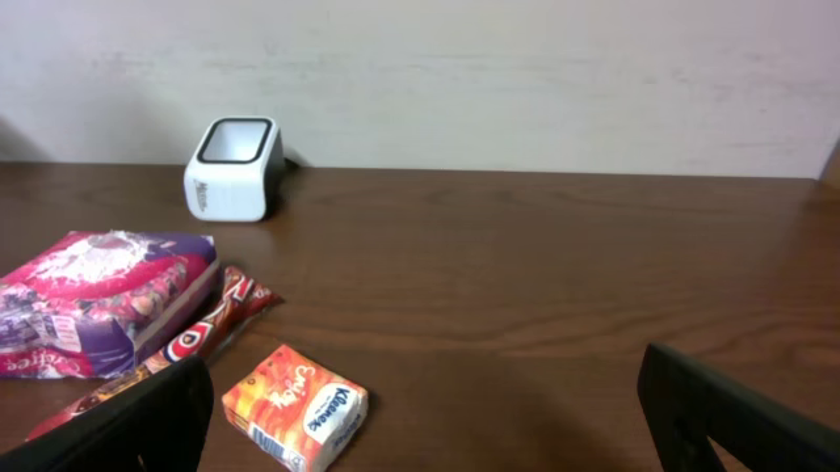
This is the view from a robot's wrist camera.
Compared with the fingertips, the red snack packet at pixel (246,299) sits off to the side by 13 cm left.
Projected onto the approach axis, the distance from the fingertips to the purple-red packet at pixel (100,299) comes to 15 cm.
The forward offset of the red snack packet at pixel (246,299) from the gripper's fingertips along the gripper's pointing direction is 21 cm.
The lateral offset of the purple-red packet at pixel (100,299) from the gripper fingertips is 20 cm left.
